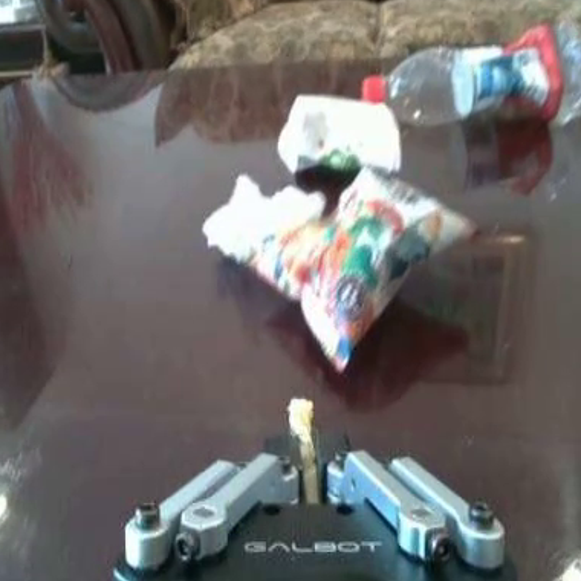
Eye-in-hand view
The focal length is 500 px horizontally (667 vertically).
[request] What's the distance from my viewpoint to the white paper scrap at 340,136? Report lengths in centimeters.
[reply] Depth: 44.6 cm.
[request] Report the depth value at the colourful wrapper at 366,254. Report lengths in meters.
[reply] The colourful wrapper at 366,254 sits about 0.279 m away.
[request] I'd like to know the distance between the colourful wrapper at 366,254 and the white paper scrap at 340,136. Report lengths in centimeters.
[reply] Approximately 18.9 cm.
